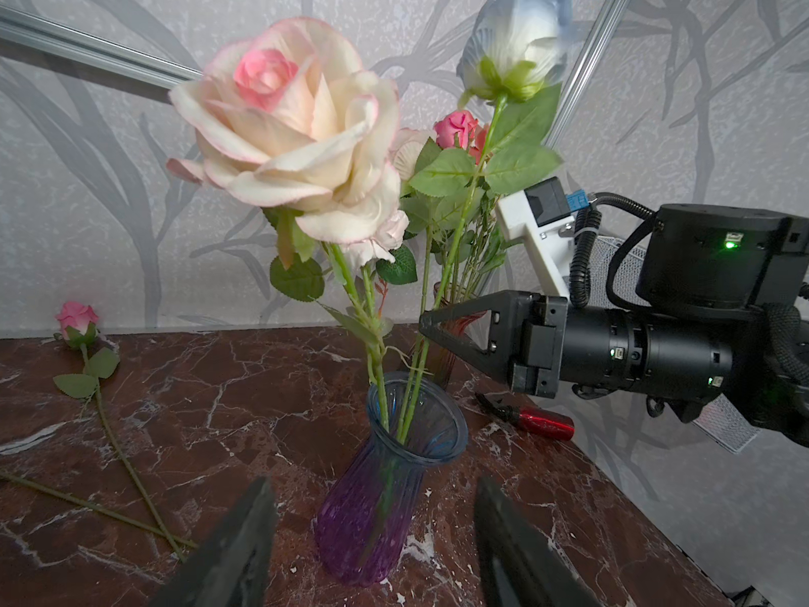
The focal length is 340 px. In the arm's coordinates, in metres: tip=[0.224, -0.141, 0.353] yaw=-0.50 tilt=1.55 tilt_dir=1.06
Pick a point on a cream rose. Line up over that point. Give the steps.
Cream rose: at (291, 117)
Where the gripper would land: below the picture
Offset right in the picture ~ -0.050 m
Offset up in the picture ~ 0.060 m
Picture right, in the arm's axes = (cos(yaw), sin(yaw)) = (cos(-0.50), sin(-0.50)) = (0.878, -0.479)
Picture up, in the arm's axes = (-sin(yaw), cos(yaw)) = (0.479, 0.878)
Move = offset right * picture right + offset up * picture up = -0.050 * (0.878, -0.479) + 0.060 * (0.479, 0.878) = (-0.015, 0.077) m
Target = tip + move = (0.224, -0.141) + (-0.015, 0.077) = (0.209, -0.064) m
Length of the move = sqrt((-0.015)**2 + 0.077**2) = 0.078 m
Lined up to begin with (within 0.02 m)? 0.078 >= 0.02, so no
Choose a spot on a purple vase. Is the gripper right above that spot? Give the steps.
Purple vase: at (362, 521)
Where the gripper would land: below the picture
Offset right in the picture ~ 0.077 m
Offset up in the picture ~ 0.149 m
Picture right, in the arm's axes = (cos(yaw), sin(yaw)) = (cos(-0.50), sin(-0.50)) = (0.878, -0.479)
Picture up, in the arm's axes = (-sin(yaw), cos(yaw)) = (0.479, 0.878)
Move = offset right * picture right + offset up * picture up = 0.077 * (0.878, -0.479) + 0.149 * (0.479, 0.878) = (0.139, 0.094) m
Target = tip + move = (0.224, -0.141) + (0.139, 0.094) = (0.363, -0.047) m
Length of the move = sqrt(0.139**2 + 0.094**2) = 0.168 m
Lined up (within 0.02 m)? 0.168 >= 0.02, so no
